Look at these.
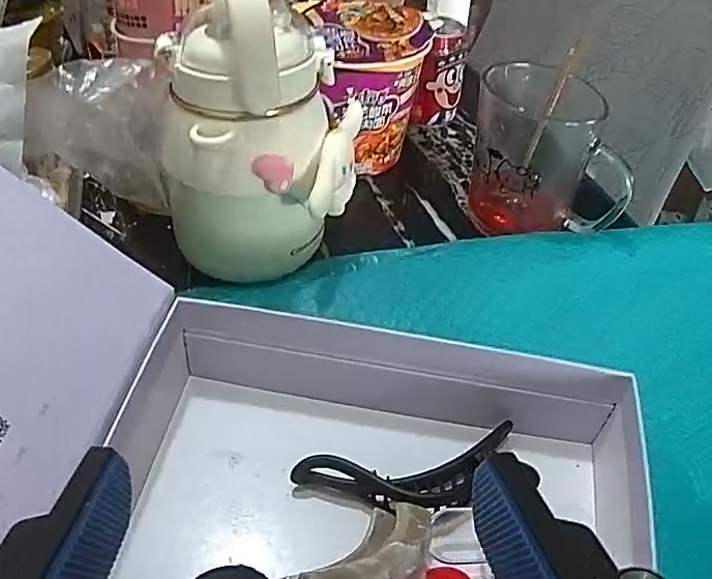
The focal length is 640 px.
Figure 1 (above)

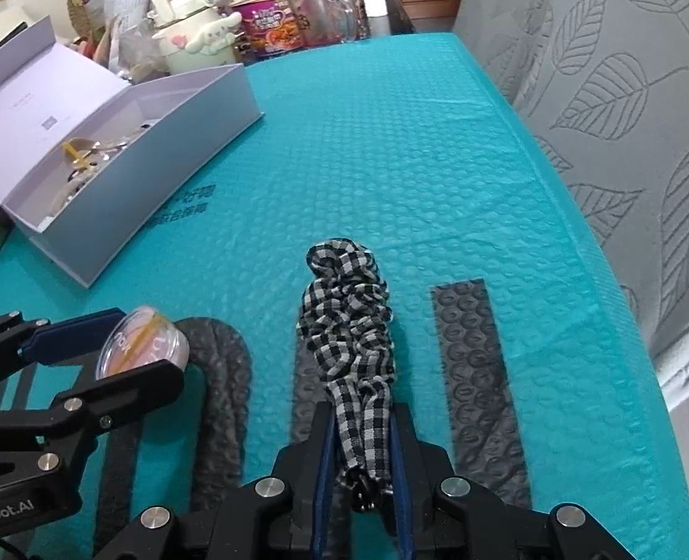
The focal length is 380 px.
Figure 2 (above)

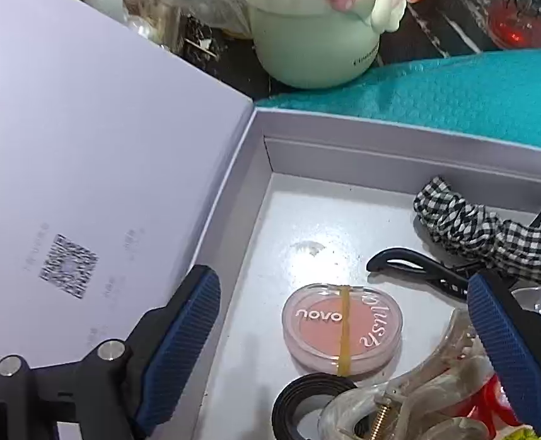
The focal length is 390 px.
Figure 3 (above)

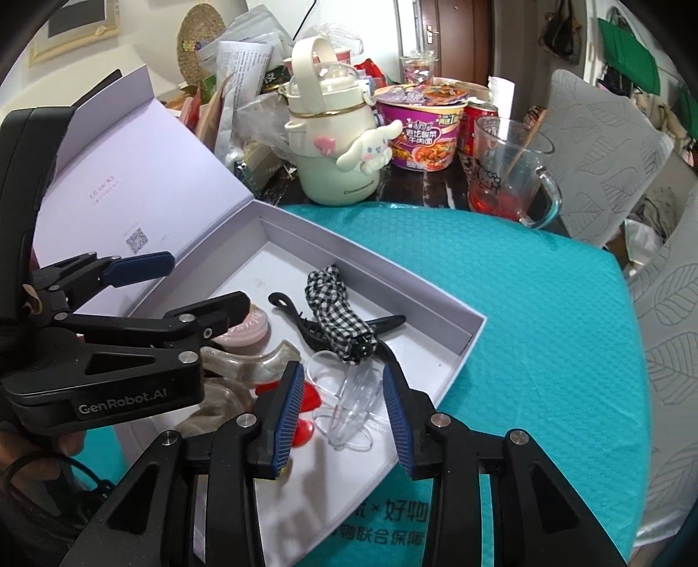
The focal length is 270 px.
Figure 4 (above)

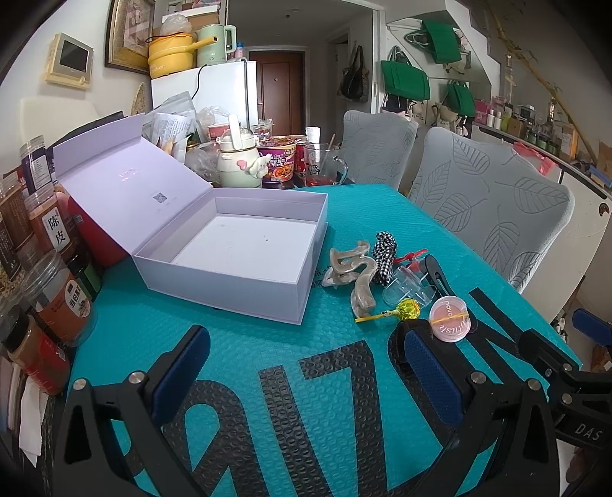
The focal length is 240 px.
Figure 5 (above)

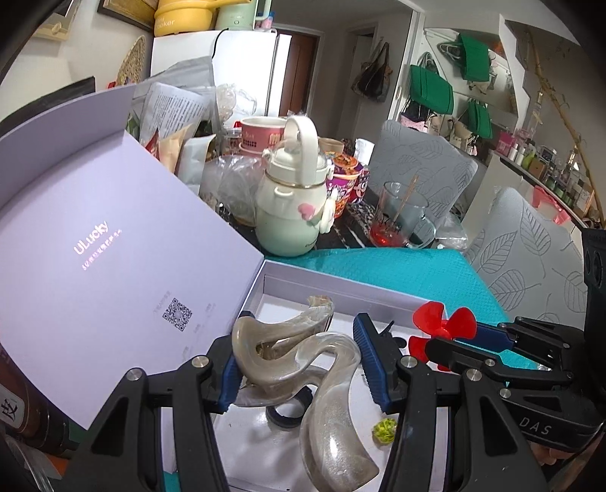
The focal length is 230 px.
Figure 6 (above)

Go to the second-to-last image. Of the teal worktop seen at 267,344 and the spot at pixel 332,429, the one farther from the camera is the teal worktop seen at 267,344.
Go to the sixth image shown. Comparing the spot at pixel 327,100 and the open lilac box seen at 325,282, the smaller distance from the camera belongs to the open lilac box seen at 325,282.
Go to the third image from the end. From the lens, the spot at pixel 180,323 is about 9.6 cm away.
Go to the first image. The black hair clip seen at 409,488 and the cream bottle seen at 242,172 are 17.8 cm apart.
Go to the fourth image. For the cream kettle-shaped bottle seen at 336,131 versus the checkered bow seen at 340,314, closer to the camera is the checkered bow.
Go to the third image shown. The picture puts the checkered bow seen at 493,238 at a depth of 15.5 cm.
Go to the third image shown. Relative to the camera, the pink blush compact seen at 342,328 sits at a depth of 16.3 cm.
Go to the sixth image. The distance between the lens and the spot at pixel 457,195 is 57.0 cm.
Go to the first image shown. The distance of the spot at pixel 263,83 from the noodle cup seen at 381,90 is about 15.4 cm.
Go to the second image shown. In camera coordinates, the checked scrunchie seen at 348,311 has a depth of 12.9 cm.
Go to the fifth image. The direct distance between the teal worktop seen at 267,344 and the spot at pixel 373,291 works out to 14.2 cm.
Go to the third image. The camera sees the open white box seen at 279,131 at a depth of 19.7 cm.
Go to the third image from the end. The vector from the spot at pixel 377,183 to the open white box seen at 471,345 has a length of 22.8 cm.
